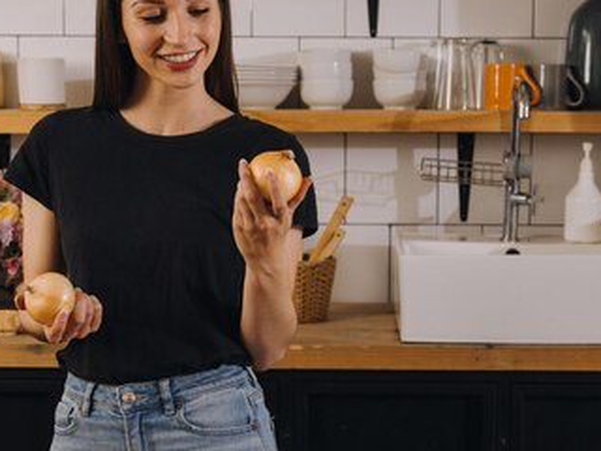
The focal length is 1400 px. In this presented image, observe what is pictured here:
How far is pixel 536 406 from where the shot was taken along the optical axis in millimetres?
3088

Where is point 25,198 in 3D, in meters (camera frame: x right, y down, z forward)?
(-0.40, -0.04, 2.10)

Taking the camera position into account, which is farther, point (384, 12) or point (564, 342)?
point (384, 12)

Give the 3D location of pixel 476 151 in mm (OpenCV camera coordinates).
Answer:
(461, -195, 3677)

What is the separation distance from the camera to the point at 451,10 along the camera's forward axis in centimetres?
364

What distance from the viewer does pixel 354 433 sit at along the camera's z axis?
3132 millimetres

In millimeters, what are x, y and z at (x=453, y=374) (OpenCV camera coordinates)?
(339, 331, 3090)

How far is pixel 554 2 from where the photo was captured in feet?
11.9

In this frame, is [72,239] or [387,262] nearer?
[72,239]

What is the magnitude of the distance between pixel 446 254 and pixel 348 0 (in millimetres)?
838

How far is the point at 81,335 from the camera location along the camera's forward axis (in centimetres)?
180

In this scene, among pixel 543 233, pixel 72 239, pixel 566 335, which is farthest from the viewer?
pixel 543 233

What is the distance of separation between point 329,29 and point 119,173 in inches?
69.4

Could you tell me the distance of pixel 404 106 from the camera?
11.6ft

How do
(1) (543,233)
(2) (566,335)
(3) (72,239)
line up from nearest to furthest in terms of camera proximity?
(3) (72,239) → (2) (566,335) → (1) (543,233)

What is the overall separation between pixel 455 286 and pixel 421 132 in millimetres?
681

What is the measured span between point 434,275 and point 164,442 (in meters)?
1.25

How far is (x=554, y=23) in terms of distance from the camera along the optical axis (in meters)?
3.64

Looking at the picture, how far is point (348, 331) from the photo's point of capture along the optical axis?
326 centimetres

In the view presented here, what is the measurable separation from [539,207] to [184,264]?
6.26 feet

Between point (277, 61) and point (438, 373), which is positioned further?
point (277, 61)

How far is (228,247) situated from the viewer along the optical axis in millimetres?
1960

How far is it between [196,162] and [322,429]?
1.29 m
